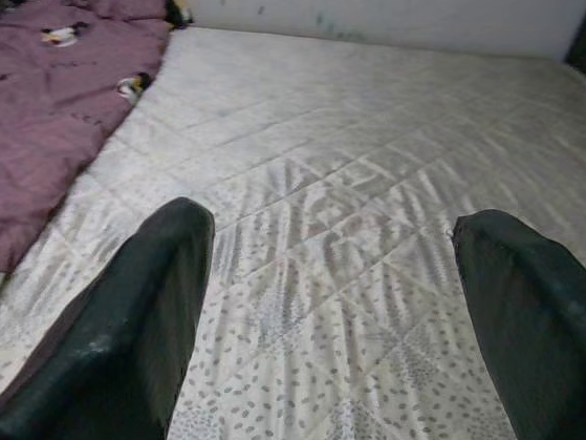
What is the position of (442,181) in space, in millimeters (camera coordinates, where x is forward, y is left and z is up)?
(782, -277, 72)

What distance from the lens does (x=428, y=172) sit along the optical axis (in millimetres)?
799

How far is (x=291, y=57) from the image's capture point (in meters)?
1.208

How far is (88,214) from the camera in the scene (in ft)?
2.085

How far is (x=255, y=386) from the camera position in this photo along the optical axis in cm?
45.1

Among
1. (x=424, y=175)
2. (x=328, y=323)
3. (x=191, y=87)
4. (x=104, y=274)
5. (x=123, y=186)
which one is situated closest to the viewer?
(x=104, y=274)

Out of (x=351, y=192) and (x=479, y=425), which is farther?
(x=351, y=192)

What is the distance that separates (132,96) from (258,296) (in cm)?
58.3

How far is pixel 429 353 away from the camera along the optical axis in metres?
0.498

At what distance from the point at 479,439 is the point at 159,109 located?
796 millimetres

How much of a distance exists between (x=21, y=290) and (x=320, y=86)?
0.787 m

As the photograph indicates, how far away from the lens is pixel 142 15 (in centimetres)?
118.5

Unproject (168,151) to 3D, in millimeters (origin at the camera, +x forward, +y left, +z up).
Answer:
(778, 227, 125)

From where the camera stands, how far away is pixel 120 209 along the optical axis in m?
0.648

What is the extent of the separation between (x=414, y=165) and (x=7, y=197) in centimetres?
66.9

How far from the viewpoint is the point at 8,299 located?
0.511 metres

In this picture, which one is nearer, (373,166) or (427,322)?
(427,322)

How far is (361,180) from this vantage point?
2.490 ft

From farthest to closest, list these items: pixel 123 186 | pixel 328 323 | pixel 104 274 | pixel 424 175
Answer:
pixel 424 175
pixel 123 186
pixel 328 323
pixel 104 274

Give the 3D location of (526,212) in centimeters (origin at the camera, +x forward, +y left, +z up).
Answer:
(73.5, -40.6, 1.3)

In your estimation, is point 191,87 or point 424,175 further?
point 191,87

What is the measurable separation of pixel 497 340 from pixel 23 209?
643 millimetres

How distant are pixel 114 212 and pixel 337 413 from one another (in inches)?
16.71
